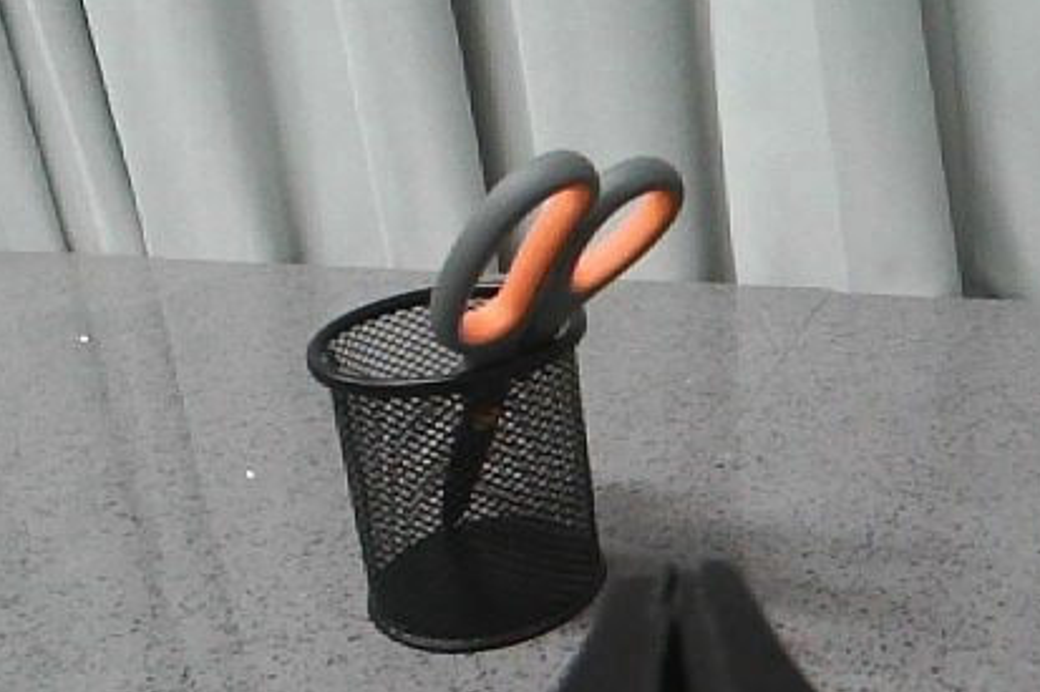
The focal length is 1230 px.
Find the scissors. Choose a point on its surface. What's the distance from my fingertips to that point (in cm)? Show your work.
Where the fingertips would meet: at (686, 660), depth ≈ 11.7 cm
Scissors: at (560, 265), depth ≈ 34.4 cm
Ahead = object depth - fingertip depth = 34.4 - 11.7 = 22.7 cm
Right of the fingertips ≈ -3.4 cm
Down from the fingertips ≈ -4.9 cm
Straight-line distance = sqrt(ahead^2 + right^2 + down^2) = sqrt(22.7^2 + (-3.4)^2 + (-4.9)^2) = 23.5 cm
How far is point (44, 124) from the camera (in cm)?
85.8
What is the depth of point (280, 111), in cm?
80.6
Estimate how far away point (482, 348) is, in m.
0.357
